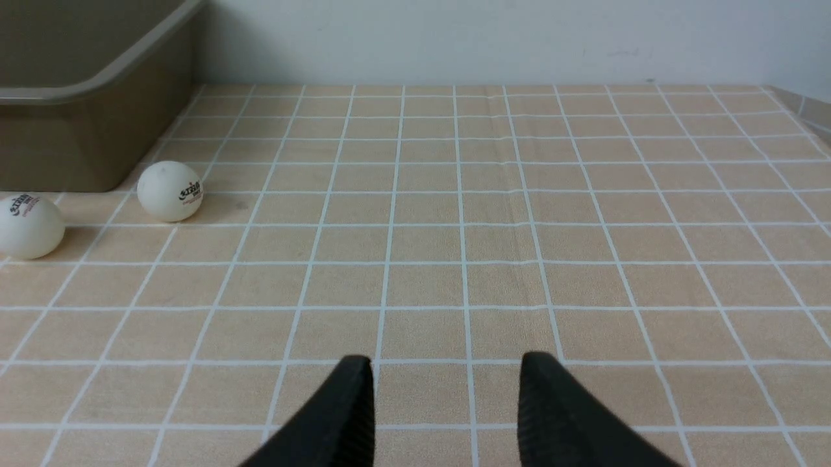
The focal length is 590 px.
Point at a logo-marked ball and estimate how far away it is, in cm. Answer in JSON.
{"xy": [171, 190], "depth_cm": 37.1}
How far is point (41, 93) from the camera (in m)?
0.346
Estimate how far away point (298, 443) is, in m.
0.082
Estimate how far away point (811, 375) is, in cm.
29.1
